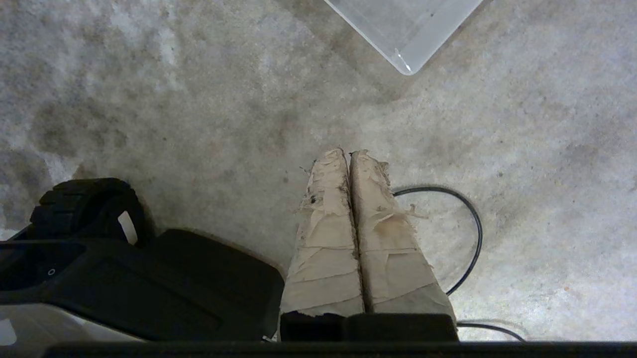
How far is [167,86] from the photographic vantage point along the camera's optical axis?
0.400 m

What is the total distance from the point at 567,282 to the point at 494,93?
1.193 feet

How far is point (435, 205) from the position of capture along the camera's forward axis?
0.462 metres

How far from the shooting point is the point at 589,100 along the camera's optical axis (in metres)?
0.390

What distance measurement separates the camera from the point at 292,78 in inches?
15.36

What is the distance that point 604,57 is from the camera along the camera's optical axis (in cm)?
36.7

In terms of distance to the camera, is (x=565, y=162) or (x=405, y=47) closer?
(x=405, y=47)

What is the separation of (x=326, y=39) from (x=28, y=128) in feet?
1.383

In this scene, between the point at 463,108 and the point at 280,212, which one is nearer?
the point at 463,108

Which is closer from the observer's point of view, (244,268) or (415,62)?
(415,62)

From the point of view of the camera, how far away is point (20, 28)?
375 millimetres

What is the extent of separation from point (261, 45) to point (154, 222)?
0.315m

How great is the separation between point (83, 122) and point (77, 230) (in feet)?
0.503

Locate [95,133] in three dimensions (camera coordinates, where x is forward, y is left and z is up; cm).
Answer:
(43.2, 30.6, 6.4)

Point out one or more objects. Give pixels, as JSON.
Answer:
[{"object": "clear box", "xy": [405, 29]}]

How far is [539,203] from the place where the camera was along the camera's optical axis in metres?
0.458

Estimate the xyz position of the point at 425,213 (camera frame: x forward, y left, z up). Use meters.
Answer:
(0.468, -0.154, -0.048)

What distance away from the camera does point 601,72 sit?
1.230ft
